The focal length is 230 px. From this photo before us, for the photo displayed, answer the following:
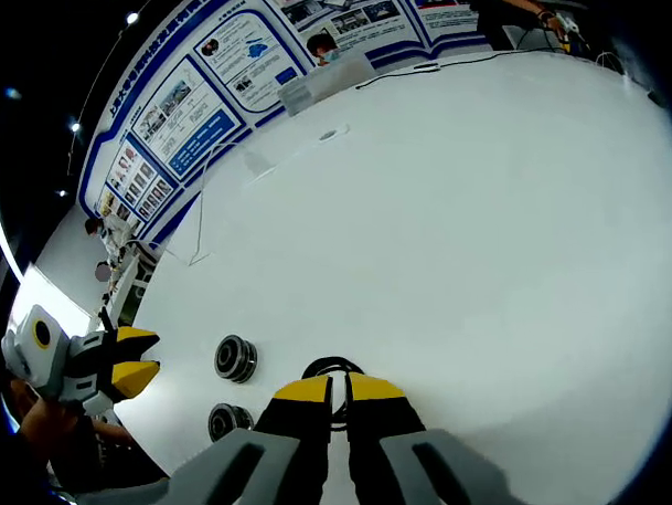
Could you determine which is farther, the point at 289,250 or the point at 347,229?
the point at 289,250

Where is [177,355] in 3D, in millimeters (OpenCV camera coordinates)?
(-229, 143, 254)

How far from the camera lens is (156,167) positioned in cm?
205.1

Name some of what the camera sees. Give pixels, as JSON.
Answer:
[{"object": "rubber ring", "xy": [331, 361]}]

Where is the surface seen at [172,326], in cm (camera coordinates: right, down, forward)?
(-27.8, 12.1, 31.1)

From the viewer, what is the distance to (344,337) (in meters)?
0.155

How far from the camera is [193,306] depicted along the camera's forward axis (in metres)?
0.305

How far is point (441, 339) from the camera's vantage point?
121 mm

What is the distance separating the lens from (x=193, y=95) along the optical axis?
1554 millimetres

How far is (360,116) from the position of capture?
45.3 cm

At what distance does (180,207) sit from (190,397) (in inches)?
123.10

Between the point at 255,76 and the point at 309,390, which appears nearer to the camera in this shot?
the point at 309,390

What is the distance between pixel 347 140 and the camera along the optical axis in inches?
15.17

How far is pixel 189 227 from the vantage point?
0.632 metres

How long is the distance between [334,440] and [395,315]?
9.2 cm

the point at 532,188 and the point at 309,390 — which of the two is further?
the point at 532,188

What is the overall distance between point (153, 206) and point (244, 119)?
1.836 meters

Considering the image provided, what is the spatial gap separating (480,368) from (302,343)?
12.7 centimetres
